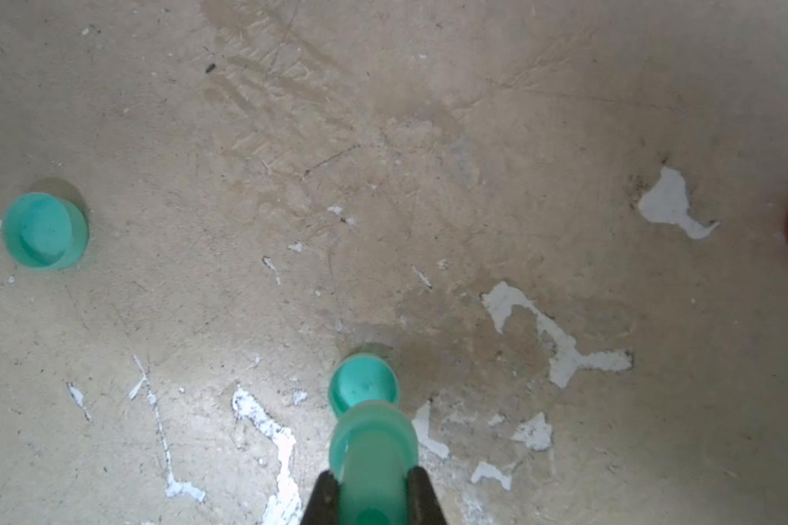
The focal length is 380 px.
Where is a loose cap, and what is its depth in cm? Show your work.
Position in the image: (362, 382)
Opposite edges: (328, 390), (395, 375)
Apparent span = √((395 - 328)² + (390 - 375)²) = 69 px
Actual span ≈ 2.6 cm
Distance from the camera = focal length · actual span / apparent span = 380 · 2.6 / 69 = 14.3 cm
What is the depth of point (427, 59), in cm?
14.2
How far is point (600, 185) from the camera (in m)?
0.144
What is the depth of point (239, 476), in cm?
14.6
